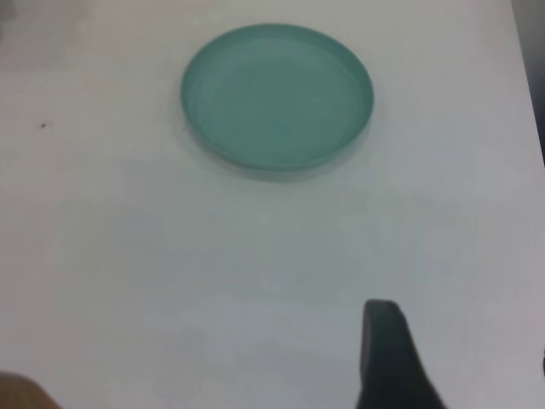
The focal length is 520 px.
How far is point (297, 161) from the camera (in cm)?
52.0
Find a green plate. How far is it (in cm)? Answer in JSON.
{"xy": [277, 95], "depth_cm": 56.1}
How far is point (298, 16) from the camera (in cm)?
63.2
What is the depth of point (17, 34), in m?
0.595
